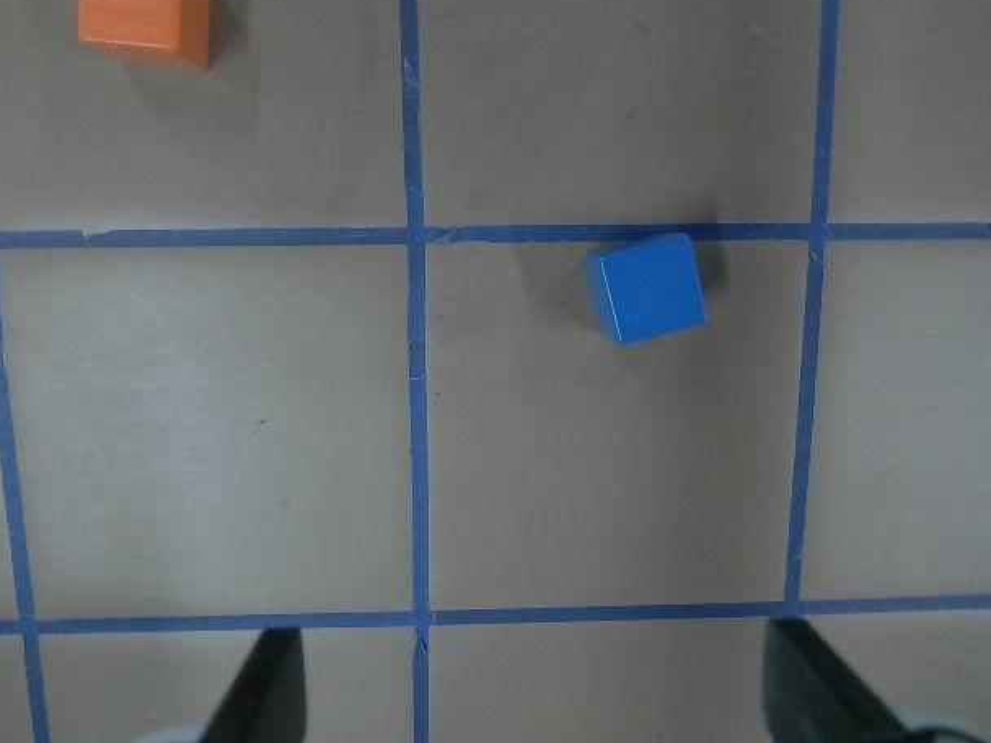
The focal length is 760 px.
Vertically, in the tool's frame, how far is it from the tool tip's line to the blue block seen at 644,284?
(a) 3 inches down (b) 3 inches up
Answer: (b)
